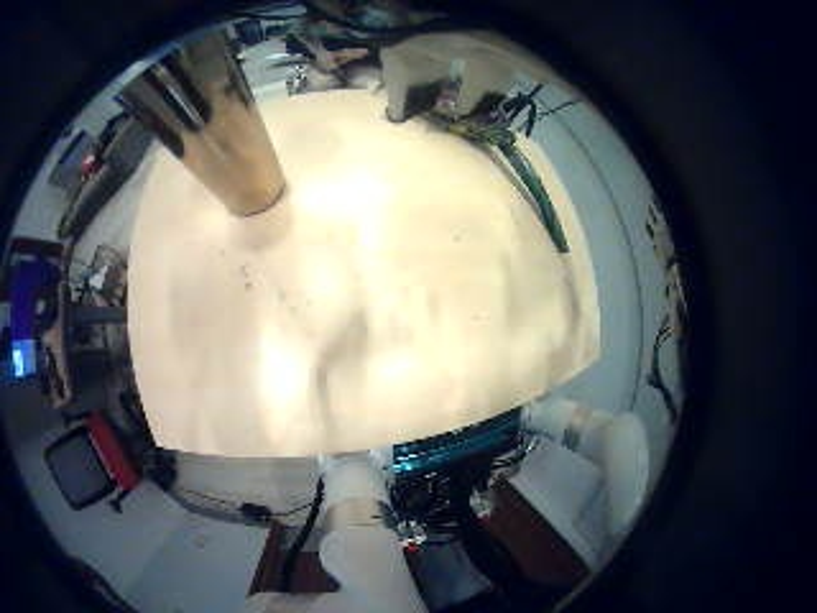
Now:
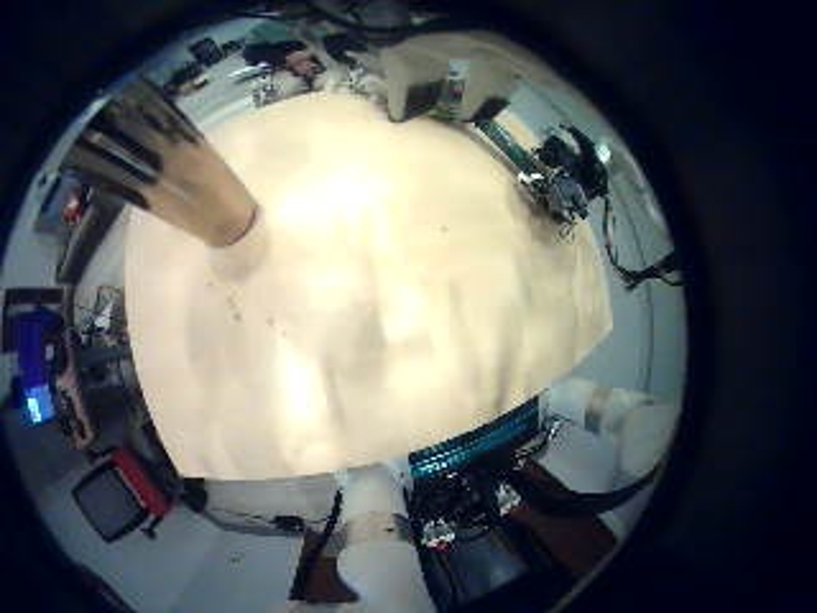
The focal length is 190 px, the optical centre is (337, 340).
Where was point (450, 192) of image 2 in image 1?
[465, 207]
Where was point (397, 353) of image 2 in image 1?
[393, 345]
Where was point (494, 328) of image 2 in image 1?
[487, 337]
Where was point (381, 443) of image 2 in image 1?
[368, 431]
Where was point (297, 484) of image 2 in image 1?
[270, 471]
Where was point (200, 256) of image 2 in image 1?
[218, 223]
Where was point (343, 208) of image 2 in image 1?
[365, 202]
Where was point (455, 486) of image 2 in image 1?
[432, 487]
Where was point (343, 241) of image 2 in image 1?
[360, 232]
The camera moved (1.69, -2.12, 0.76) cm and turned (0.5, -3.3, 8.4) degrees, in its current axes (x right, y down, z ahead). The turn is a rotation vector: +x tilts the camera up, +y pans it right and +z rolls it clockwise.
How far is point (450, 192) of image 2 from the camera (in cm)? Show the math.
Match in image 1: (465, 207)
Lens distortion: too large to triangulate
Depth ≈ 22.7 cm
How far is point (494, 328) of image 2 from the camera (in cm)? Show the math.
Match in image 1: (487, 337)
Lens distortion: too large to triangulate
Depth ≈ 23.8 cm
